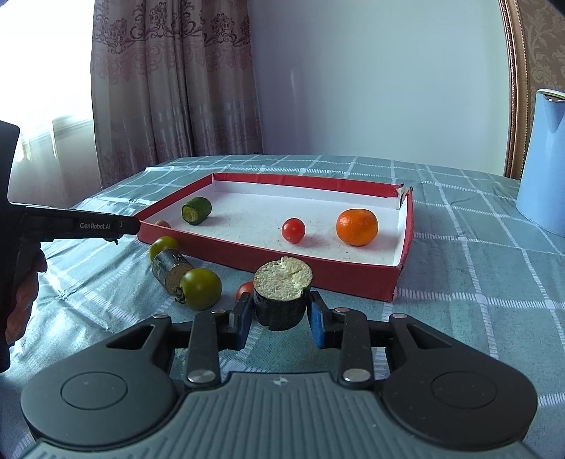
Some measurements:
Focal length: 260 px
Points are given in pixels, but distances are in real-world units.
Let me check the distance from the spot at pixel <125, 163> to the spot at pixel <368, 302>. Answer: about 1070 millimetres
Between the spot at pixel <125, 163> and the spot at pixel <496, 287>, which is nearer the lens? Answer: the spot at pixel <496, 287>
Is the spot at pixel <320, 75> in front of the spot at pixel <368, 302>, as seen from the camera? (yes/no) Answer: no
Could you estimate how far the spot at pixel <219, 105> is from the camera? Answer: about 1188 millimetres
